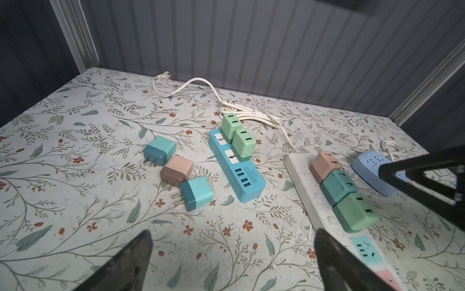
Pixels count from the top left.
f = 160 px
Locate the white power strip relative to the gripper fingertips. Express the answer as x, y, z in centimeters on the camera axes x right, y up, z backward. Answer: (13.8, 1.8, -25.1)
